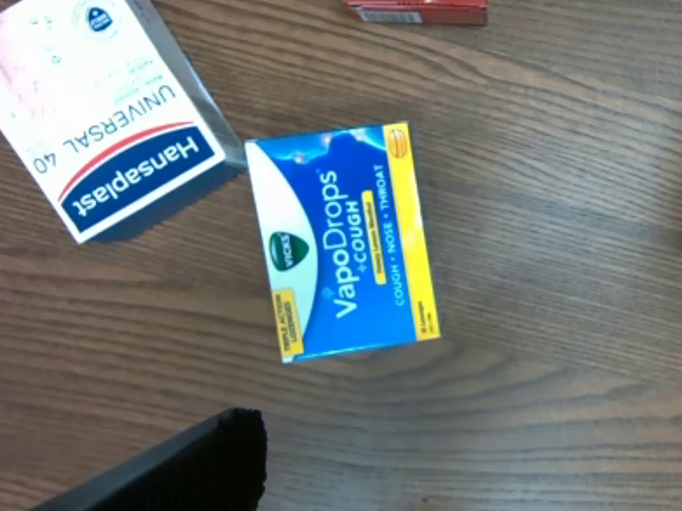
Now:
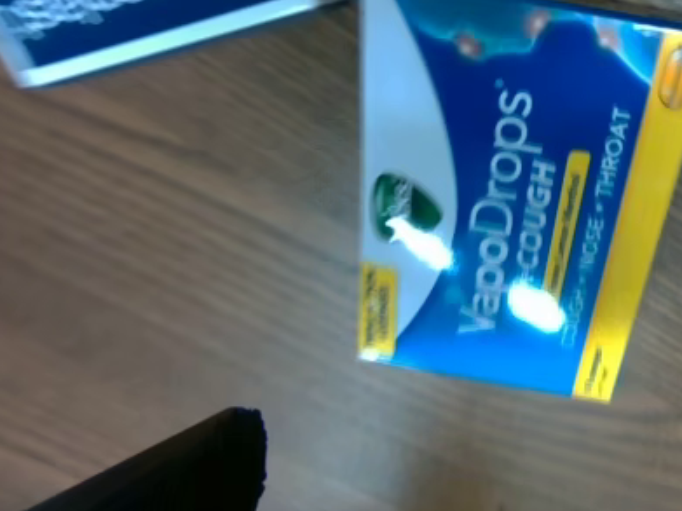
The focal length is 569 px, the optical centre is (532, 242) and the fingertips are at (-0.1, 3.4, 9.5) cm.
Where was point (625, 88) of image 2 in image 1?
[375, 155]
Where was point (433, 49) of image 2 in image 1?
[283, 164]
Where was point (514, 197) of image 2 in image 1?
[342, 223]
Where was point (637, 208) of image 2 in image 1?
[404, 208]
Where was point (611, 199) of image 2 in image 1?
[390, 209]
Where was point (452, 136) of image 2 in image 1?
[302, 203]
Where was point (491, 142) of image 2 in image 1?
[322, 199]
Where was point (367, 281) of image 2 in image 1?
[277, 301]
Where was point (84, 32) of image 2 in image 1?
[108, 205]
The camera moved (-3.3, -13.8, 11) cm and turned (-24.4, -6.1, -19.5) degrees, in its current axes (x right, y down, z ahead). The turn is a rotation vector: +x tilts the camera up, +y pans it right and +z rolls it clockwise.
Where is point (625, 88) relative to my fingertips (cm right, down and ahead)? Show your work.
In image 1: (375, 155)
Lens distortion: small
Without the rotation = (375, 155) rotated by (24.4, 6.1, 19.5) degrees = (504, -168)
Shift in y = -168 - 88 = -256 px
Pixels from centre = -168 - 242 = -410 px
Depth = (focal length × move down - pixels from centre × move ahead) / shift = (569 × (-13.8) - (-410) × 11) / (-256) = (-7852.2 - (-4510)) / (-256) = -3342.2 / (-256) = 13.1 cm
Right of the camera = (x - centre x) × depth / focal length = (625 - 532) × 13.1 / 569 = 2.1 cm
Down from the camera = (y - centre y) × depth / focal length = (88 - 242) × 13.1 / 569 = -3.5 cm
From the fingertips = (right, down, depth) - fingertips = (2.1, -3.5, 13.1) - (-0.1, 3.4, 9.5) = (2.2, -6.9, 3.6) cm
Would the fingertips close on that exact spot? no
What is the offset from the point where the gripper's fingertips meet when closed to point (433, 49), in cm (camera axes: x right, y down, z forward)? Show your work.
In image 1: (283, 164)
Lens distortion: small
Without the rotation = (283, 164) rotated by (24.4, 6.1, 19.5) degrees = (402, -191)
Shift in y = -191 - 49 = -240 px
Pixels from centre = -191 - 242 = -433 px
Depth = (focal length × move down - pixels from centre × move ahead) / shift = (569 × (-13.8) - (-433) × 11) / (-240) = (-7852.2 - (-4763)) / (-240) = -3089.2 / (-240) = 12.9 cm
Right of the camera = (x - centre x) × depth / focal length = (433 - 532) × 12.9 / 569 = -2.2 cm
Down from the camera = (y - centre y) × depth / focal length = (49 - 242) × 12.9 / 569 = -4.4 cm
From the fingertips = (right, down, depth) - fingertips = (-2.2, -4.4, 12.9) - (-0.1, 3.4, 9.5) = (-2.1, -7.8, 3.4) cm
Would the fingertips close on that exact spot? no
